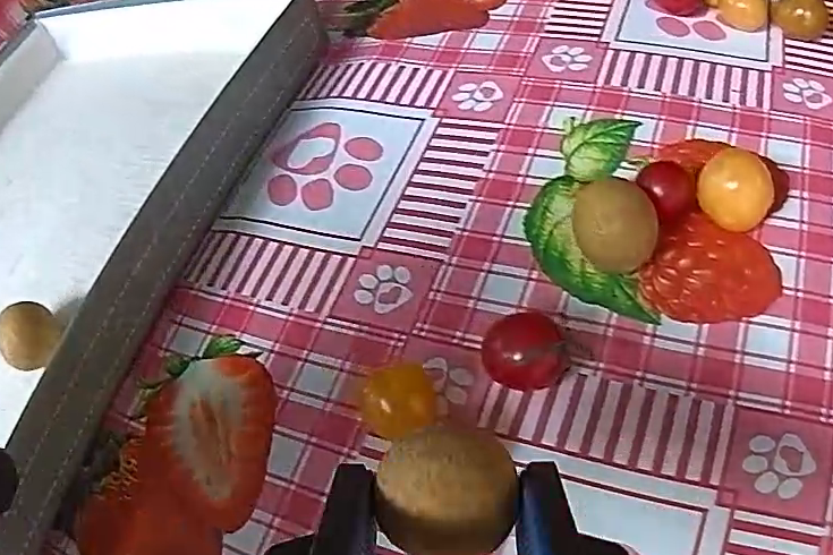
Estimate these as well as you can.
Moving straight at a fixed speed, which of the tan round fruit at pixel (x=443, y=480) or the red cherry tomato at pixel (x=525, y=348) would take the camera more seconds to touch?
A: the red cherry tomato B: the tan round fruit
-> A
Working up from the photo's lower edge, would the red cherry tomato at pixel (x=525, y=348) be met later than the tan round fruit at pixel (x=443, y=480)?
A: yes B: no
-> A
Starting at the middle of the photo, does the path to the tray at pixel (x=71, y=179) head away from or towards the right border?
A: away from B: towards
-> A
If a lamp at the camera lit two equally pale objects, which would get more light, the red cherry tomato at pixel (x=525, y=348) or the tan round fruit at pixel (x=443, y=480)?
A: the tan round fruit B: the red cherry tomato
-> A
